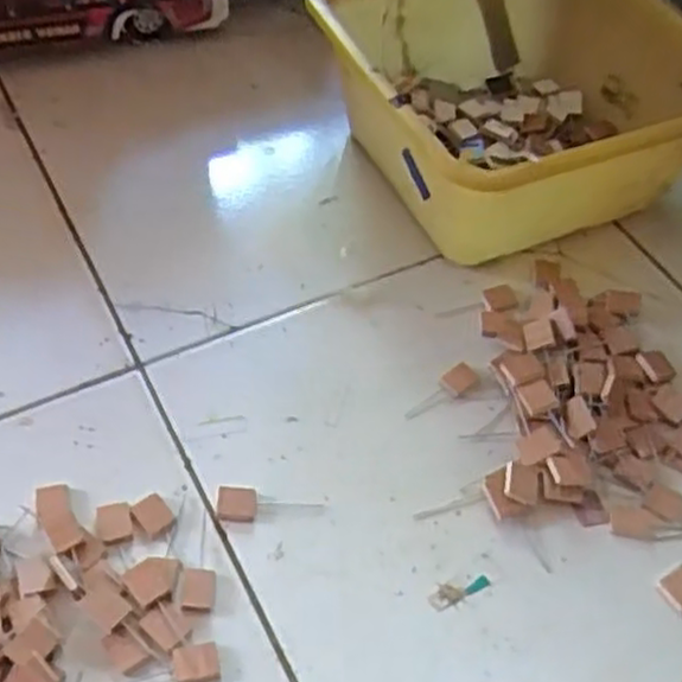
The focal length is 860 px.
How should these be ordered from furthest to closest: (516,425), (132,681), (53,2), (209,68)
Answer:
(209,68), (53,2), (516,425), (132,681)

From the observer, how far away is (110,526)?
514mm

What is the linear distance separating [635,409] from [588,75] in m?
0.331

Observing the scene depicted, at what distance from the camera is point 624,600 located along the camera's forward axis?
504mm

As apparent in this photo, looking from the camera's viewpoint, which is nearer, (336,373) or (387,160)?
(336,373)

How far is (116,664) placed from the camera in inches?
18.26

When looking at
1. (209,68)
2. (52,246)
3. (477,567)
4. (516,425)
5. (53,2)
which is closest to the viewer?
(477,567)

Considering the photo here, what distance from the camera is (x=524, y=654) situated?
48.3 cm

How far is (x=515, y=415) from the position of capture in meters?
0.577

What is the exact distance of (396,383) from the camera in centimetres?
59.0

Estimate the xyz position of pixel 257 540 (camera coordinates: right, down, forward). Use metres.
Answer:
(-0.051, 0.122, 0.517)

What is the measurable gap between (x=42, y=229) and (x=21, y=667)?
34.4cm

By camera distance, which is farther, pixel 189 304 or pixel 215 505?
pixel 189 304

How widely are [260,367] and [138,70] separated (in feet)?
1.262

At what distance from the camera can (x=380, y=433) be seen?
1.858 ft

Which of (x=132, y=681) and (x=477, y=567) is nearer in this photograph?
(x=132, y=681)

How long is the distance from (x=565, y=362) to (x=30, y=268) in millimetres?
396

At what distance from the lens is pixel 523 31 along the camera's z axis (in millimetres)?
778

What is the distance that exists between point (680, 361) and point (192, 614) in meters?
0.377

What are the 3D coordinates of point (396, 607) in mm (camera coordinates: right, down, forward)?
(33, 157, 495)

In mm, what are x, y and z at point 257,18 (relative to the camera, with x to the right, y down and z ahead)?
(-83, -323, 872)

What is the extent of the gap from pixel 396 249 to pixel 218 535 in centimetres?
27.0

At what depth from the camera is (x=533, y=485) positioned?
1.764 feet
